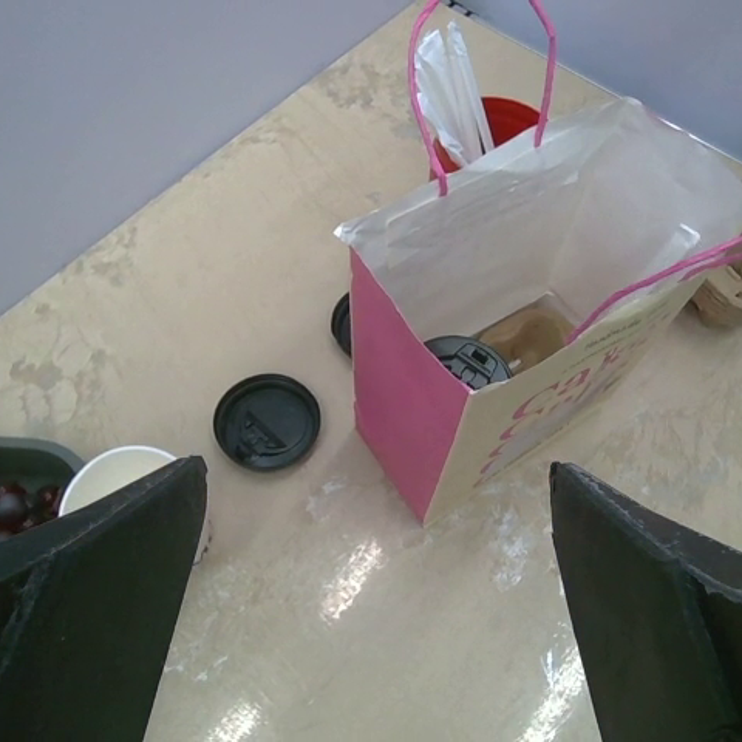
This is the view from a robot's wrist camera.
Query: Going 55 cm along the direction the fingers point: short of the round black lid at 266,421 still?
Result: No
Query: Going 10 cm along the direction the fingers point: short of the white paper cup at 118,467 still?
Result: Yes
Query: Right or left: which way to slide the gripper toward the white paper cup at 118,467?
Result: Left
